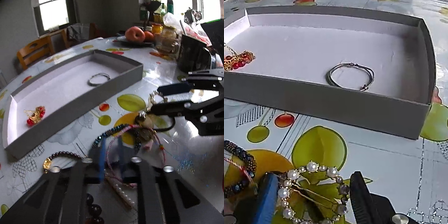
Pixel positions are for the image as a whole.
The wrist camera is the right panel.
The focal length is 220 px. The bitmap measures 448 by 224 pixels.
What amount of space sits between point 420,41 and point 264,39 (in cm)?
22.1

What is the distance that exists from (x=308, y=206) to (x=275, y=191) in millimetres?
36

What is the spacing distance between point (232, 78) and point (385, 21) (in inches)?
8.62

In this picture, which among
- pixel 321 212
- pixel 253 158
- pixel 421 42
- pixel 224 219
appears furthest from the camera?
pixel 421 42

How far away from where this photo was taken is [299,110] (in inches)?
7.44

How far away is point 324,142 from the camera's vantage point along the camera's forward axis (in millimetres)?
170

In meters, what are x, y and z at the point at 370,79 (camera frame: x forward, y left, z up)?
(0.223, -0.035, 0.033)

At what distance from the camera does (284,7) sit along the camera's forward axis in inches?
12.61

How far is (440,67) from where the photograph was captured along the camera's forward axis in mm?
250

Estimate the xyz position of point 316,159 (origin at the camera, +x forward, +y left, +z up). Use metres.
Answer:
(0.159, 0.014, -0.035)

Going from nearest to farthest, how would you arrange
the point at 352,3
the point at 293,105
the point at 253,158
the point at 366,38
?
the point at 253,158 < the point at 293,105 < the point at 366,38 < the point at 352,3

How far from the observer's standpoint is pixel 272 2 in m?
0.481

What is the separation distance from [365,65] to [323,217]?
0.172 meters

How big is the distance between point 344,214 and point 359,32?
255 millimetres

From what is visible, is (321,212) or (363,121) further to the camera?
(363,121)

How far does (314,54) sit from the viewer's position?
0.264 m

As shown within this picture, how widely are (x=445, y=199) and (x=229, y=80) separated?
203 millimetres

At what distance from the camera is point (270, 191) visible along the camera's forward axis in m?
0.099

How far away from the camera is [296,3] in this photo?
1.480ft

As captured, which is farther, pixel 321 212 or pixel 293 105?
pixel 293 105

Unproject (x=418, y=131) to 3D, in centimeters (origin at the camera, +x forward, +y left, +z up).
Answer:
(16.2, -6.4, -1.4)

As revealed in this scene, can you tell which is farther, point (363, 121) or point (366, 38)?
point (366, 38)

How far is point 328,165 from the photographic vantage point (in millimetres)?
155
